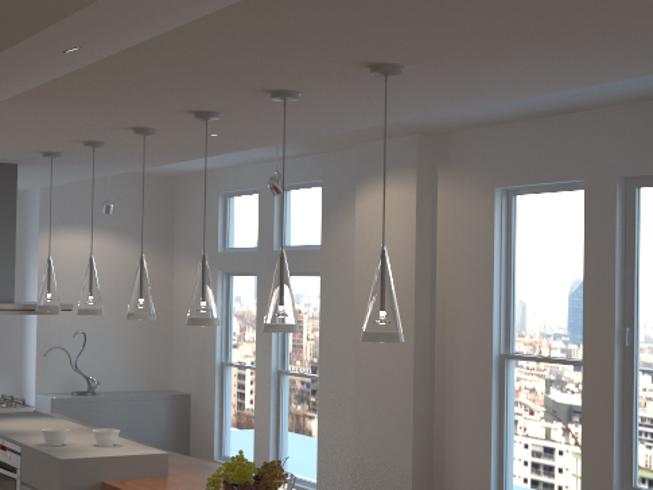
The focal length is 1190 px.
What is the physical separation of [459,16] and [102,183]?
297 inches

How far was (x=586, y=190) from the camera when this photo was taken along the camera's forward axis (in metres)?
6.57

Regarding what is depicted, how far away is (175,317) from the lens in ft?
36.0

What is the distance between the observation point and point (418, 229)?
767 cm

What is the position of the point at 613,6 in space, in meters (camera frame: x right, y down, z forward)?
(0.79, -0.66, 3.37)

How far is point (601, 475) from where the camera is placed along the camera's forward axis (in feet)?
21.0

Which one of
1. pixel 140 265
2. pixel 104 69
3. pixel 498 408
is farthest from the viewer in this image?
pixel 498 408

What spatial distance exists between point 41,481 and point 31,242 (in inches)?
182

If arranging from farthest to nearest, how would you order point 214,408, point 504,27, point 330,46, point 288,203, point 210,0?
point 214,408 > point 288,203 > point 330,46 > point 504,27 > point 210,0

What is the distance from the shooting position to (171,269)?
11013 mm

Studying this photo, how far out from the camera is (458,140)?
24.7 feet

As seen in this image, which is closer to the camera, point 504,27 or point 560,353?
point 504,27

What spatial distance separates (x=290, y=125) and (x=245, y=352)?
436 centimetres

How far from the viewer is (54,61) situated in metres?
3.61

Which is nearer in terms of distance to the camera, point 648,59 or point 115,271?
point 648,59

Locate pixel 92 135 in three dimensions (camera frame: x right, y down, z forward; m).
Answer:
(-1.28, -0.60, 6.45)

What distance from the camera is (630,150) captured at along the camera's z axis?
6314mm

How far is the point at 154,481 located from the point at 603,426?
2.39 meters

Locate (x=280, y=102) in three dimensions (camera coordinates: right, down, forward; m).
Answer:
(-0.20, -0.62, 5.22)

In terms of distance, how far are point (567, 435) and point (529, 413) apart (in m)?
0.32

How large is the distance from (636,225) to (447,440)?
1966 millimetres

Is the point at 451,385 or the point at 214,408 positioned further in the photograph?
the point at 214,408

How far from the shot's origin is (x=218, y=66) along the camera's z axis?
4356 mm
